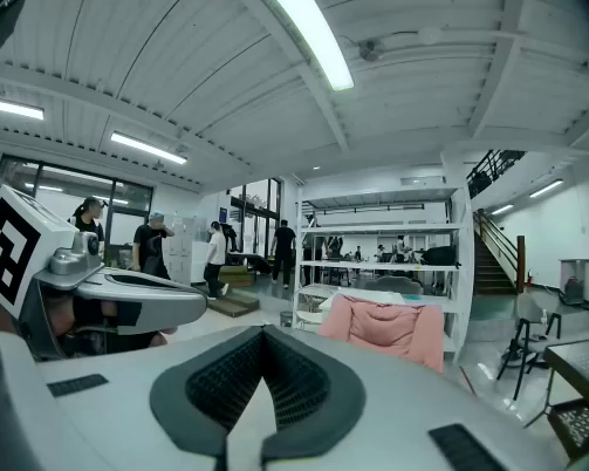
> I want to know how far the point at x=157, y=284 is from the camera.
Approximately 0.14 m.
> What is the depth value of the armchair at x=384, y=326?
Approximately 0.91 m.
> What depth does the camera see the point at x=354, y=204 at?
Approximately 2.66 m.
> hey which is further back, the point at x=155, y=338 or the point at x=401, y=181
The point at x=401, y=181.
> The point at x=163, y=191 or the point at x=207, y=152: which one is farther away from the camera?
The point at x=163, y=191.
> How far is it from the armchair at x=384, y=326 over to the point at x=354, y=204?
Approximately 2.04 m.
